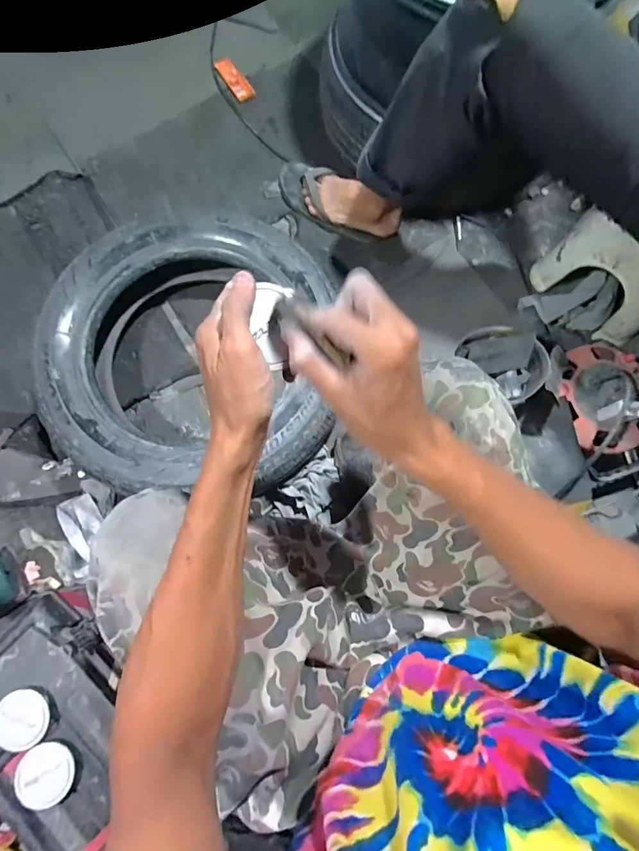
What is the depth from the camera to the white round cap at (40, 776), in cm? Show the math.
Opposite edges: (43, 742), (43, 811)
Actual size parallel to the image plane ~ 8.3 cm
Size in pixels = 811 - 742 = 69 px
Focal length ~ 410 px
Depth = focal length * actual size / size in pixels = 410 * 8.3 / 69 = 49.3 cm
